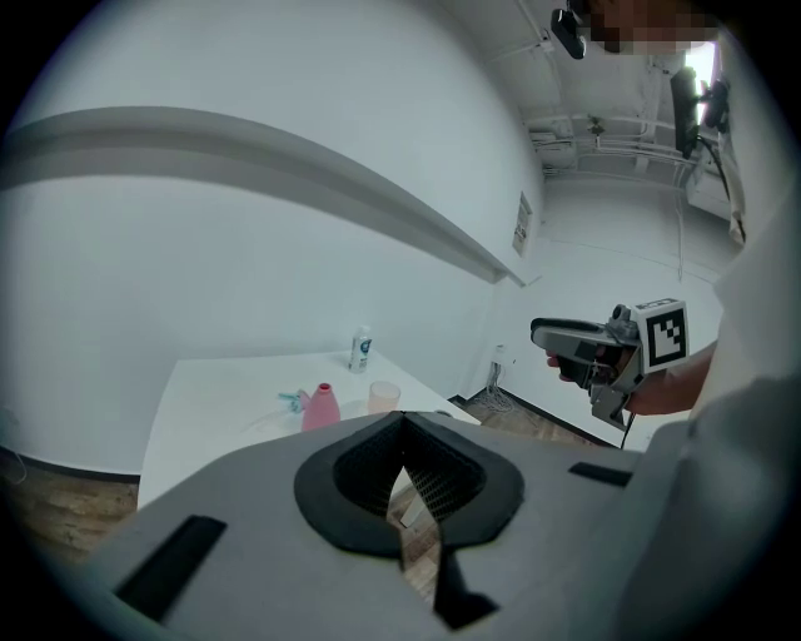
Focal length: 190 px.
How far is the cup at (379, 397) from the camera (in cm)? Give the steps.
True size ≈ 7.7 cm
Edges: (368, 397), (399, 397)
Apparent size = 399 − 368 = 31 px
Distance from the camera = focal length × true size / apparent size = 190 × 7.7 / 31 = 47.2 cm
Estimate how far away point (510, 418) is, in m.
1.87
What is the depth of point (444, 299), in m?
1.32
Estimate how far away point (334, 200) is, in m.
0.65
